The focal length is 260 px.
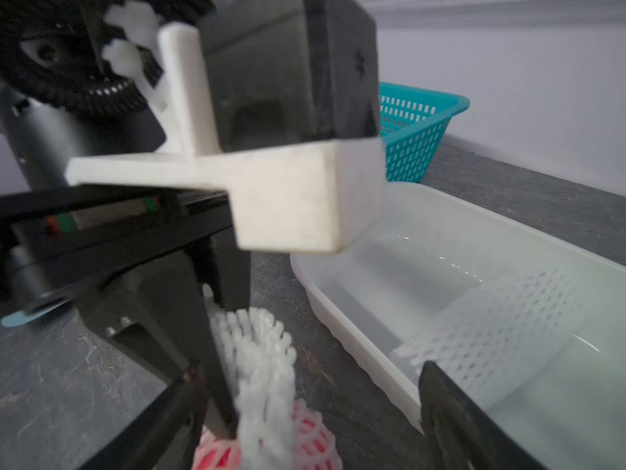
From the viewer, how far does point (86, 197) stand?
0.07 meters

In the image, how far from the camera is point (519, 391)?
0.18 m

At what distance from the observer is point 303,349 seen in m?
0.23

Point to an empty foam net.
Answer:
(502,324)

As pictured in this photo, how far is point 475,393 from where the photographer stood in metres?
0.17

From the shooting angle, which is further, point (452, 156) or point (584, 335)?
point (452, 156)

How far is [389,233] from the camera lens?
30.0 centimetres

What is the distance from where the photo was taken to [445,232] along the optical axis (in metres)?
0.26

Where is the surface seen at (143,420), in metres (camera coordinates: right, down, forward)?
(-0.044, 0.045, 0.069)

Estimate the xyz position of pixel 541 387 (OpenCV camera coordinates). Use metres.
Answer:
(0.156, 0.097, 0.183)

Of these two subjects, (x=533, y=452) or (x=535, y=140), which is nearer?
(x=533, y=452)

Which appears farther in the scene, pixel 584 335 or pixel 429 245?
pixel 429 245

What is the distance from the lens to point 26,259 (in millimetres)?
64

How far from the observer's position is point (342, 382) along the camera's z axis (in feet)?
0.67

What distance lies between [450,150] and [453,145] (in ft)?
0.15

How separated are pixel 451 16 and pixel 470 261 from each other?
0.38m

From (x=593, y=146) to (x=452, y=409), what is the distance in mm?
452

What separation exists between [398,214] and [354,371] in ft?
0.51
